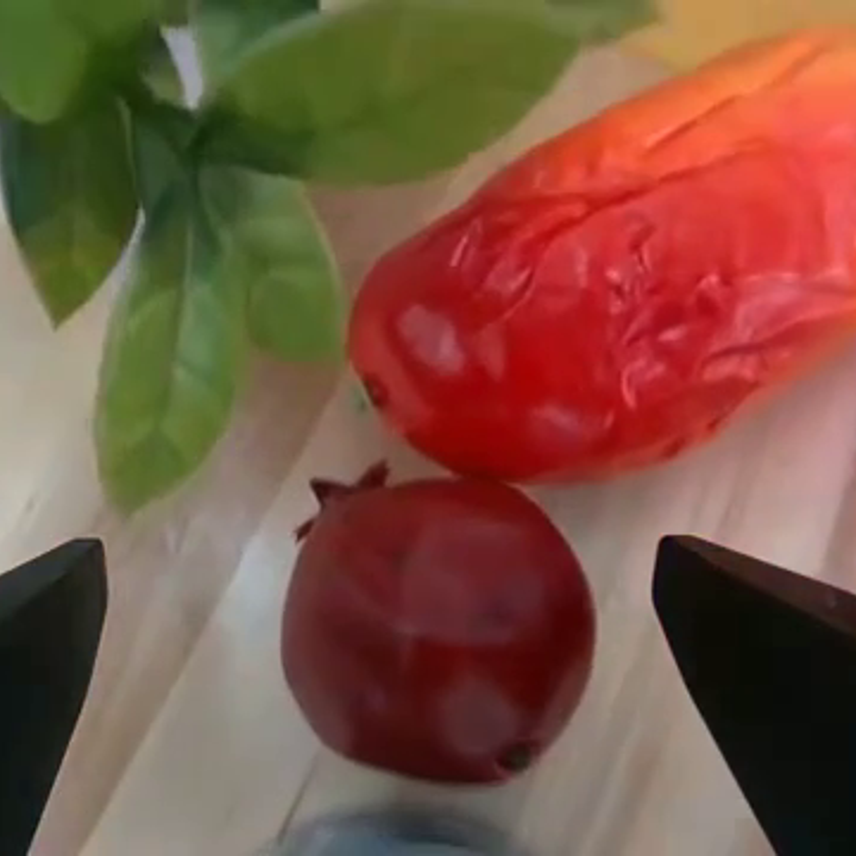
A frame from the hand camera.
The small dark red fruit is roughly 4 cm across.
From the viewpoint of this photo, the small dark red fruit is 10 cm away.
